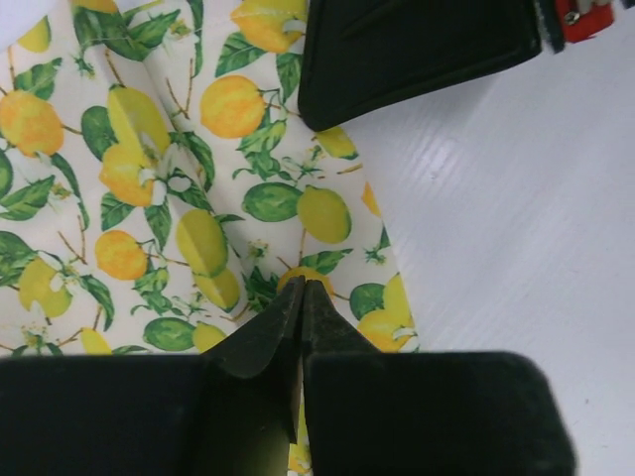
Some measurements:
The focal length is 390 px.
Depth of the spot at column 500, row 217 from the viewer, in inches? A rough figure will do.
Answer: ~6 inches
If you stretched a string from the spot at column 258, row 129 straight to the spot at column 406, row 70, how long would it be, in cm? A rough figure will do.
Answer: ~6 centimeters
